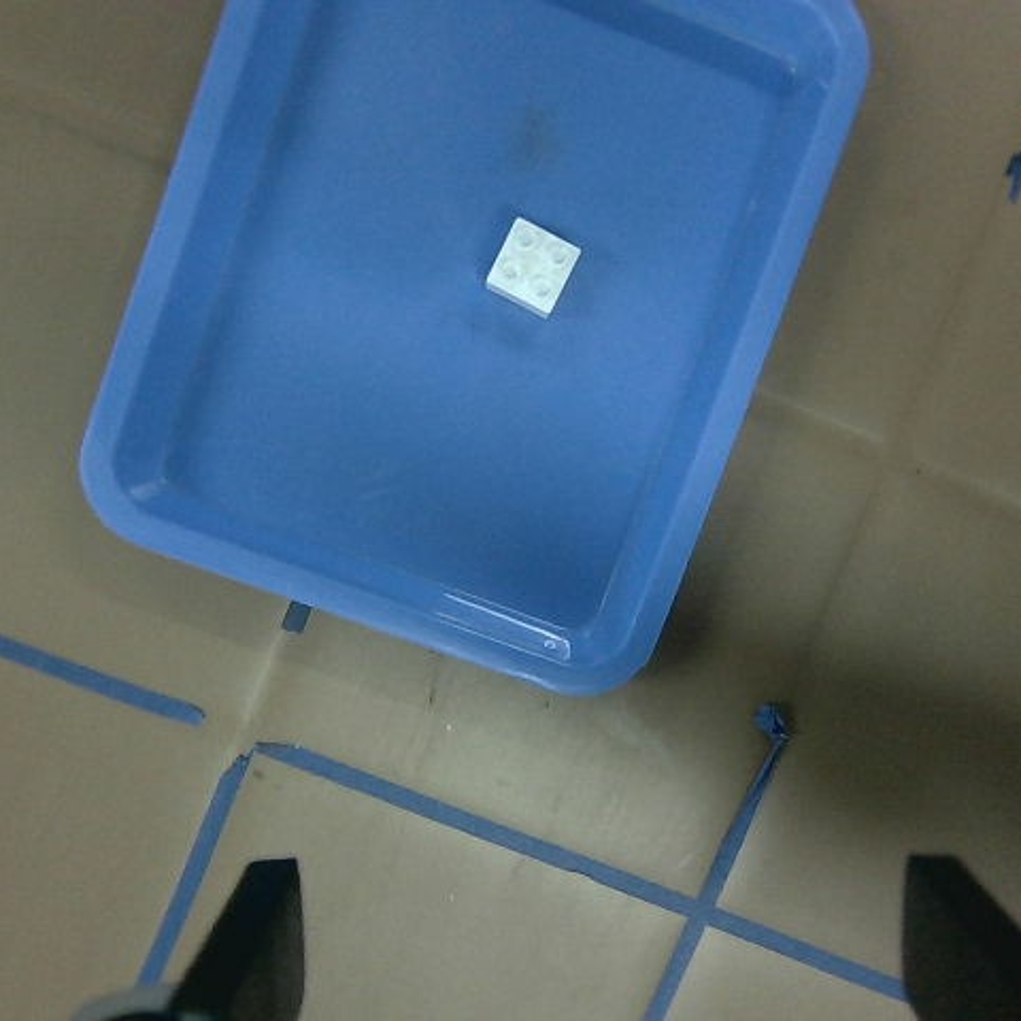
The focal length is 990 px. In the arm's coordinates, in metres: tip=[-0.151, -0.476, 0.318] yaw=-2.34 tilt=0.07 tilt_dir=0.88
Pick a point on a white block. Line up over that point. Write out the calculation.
White block: at (532, 266)
Spot straight below the gripper: (606, 562)
Error right in the image ≈ -0.031 m
Error up in the image ≈ 0.133 m
Image right, in the arm's axes = (cos(yaw), sin(yaw)) = (cos(-2.34), sin(-2.34)) = (-0.696, -0.718)
Image up, in the arm's axes = (-sin(yaw), cos(yaw)) = (0.718, -0.696)
Move = error right × image right + error up × image up = -0.031 × (-0.696, -0.718) + 0.133 × (0.718, -0.696) = (0.117, -0.070) m
New position = tip + move = (-0.151, -0.476) + (0.117, -0.070) = (-0.034, -0.546) m
Length of the move = √(0.117² + (-0.070)²) = 0.136 m
Lined up before the move (within 0.02 m)? 0.136 ≥ 0.02, so no
